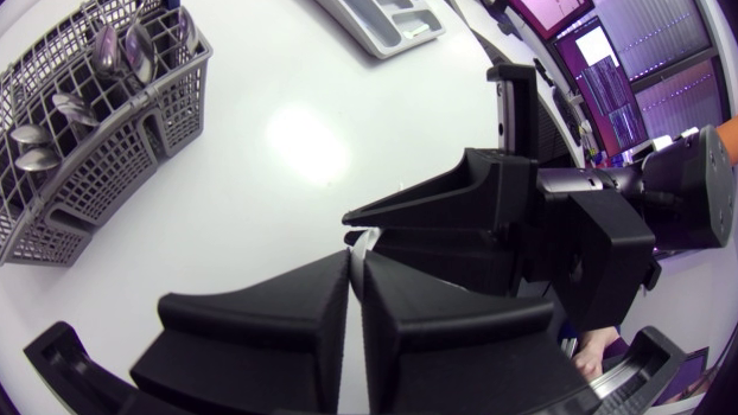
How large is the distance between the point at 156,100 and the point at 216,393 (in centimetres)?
18.0

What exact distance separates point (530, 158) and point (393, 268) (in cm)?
8.8

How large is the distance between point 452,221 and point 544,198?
0.045 meters

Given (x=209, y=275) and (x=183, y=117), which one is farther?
(x=209, y=275)

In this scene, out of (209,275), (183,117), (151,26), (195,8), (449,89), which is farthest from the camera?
(449,89)

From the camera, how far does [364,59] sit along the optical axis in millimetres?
375

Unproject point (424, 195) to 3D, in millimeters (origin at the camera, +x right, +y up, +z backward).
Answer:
(29, 6, -140)

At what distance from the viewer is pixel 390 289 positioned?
0.063 m

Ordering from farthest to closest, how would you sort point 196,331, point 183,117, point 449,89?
point 449,89
point 183,117
point 196,331

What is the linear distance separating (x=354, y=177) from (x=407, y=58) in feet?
0.917

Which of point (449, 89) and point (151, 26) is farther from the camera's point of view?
point (449, 89)

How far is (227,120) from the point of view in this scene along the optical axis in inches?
9.72

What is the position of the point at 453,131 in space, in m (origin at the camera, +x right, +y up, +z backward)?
(0.153, 0.135, -0.451)

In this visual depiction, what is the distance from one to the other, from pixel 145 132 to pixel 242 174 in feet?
0.378

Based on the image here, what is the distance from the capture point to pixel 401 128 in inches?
14.93

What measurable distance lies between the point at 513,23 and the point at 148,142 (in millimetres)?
1739

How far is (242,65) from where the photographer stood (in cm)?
26.6

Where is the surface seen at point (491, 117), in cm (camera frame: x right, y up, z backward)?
(28.8, 20.3, -55.4)

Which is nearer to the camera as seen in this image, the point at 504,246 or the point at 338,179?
the point at 504,246

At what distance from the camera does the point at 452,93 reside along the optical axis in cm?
48.6

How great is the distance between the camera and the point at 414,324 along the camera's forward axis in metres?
0.040

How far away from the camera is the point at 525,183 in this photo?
11.0cm

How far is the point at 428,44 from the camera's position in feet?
1.622
